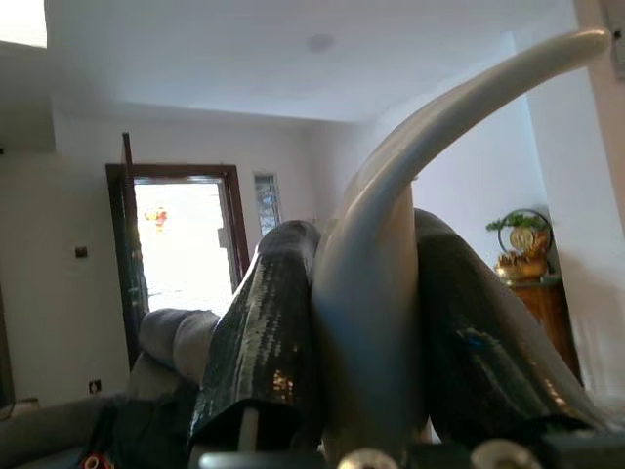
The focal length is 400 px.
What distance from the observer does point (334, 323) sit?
0.066 metres

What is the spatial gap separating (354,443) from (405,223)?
0.129 feet

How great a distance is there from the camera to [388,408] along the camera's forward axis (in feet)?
0.216

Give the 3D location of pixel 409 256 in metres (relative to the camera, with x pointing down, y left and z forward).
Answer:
(0.004, -0.016, 0.064)

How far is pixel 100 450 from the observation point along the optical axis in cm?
93.5

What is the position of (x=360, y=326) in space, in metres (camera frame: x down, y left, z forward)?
(0.016, -0.008, 0.065)

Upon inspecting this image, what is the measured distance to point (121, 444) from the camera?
864 mm

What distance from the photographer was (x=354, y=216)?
63 millimetres

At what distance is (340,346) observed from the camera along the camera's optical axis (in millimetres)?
66

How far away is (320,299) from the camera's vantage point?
6.9cm

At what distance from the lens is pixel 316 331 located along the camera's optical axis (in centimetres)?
6.9

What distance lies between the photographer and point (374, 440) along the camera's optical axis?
67mm

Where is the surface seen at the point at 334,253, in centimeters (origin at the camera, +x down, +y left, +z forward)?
(0.4, -0.4, 6.6)

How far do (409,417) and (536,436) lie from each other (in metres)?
0.035
